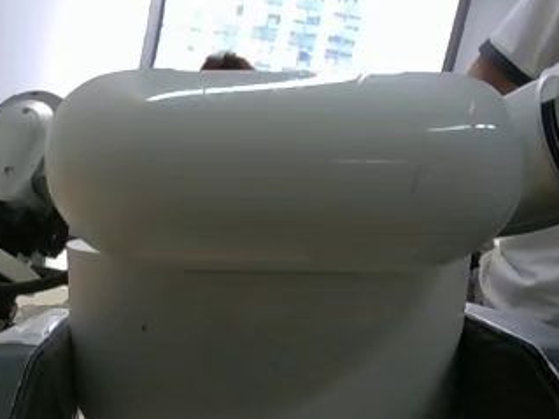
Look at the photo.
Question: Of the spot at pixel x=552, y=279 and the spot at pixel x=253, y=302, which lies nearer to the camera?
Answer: the spot at pixel x=253, y=302

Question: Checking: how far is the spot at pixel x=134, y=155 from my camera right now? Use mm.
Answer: 72 mm

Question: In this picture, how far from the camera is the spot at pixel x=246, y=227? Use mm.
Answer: 76 mm

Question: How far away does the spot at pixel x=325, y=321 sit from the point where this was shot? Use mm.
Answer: 84 mm

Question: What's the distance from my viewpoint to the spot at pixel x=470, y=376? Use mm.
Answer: 92 mm

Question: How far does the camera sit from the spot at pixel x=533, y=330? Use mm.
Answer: 87 mm

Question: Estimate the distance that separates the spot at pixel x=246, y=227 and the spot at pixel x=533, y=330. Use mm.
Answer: 38 mm

